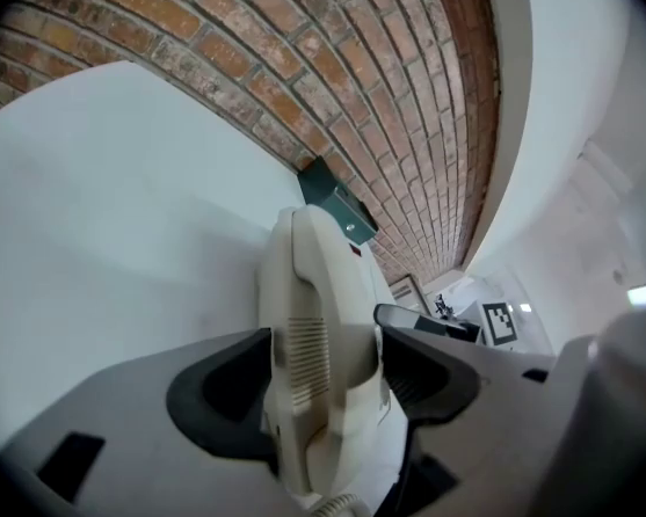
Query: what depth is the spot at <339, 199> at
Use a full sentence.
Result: Seen from the camera, the spot at <339, 199> lies at a depth of 0.349 meters.
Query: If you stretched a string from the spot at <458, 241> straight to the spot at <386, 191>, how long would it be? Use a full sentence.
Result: The actual distance between the spot at <458, 241> and the spot at <386, 191> is close to 1.247 meters.
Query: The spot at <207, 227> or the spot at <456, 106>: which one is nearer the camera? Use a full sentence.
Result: Of the spot at <207, 227> and the spot at <456, 106>, nearest the camera position is the spot at <207, 227>.
